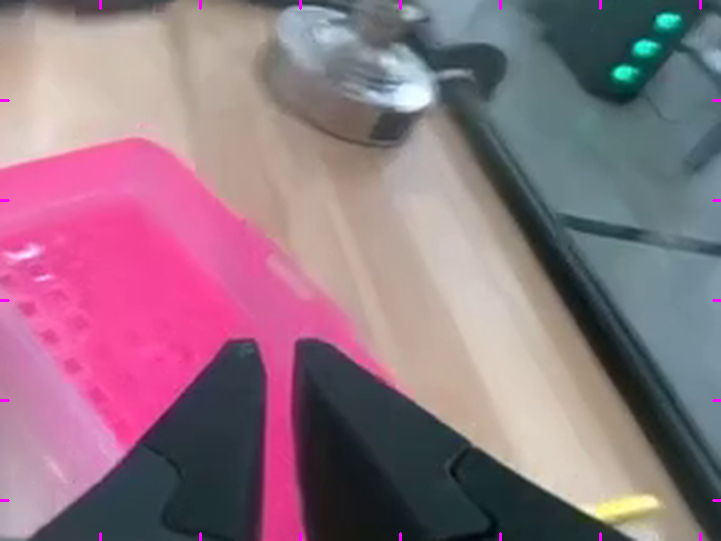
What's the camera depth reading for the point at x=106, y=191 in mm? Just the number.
397
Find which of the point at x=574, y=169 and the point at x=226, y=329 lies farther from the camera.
point at x=574, y=169
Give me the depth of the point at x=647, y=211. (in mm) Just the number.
3087
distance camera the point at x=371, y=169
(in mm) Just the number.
558
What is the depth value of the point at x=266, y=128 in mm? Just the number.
532
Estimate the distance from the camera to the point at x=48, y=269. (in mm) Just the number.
351
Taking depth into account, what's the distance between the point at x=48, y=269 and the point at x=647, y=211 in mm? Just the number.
2961
